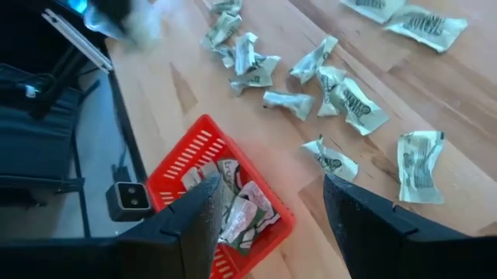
Operator: For lining up with the packet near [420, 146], which lateral direction is correct for the gripper?
Robot: right
Operator: Moving the packet toward the basket near [206, 146]: is that a move to the left or to the right in this view?
Robot: left
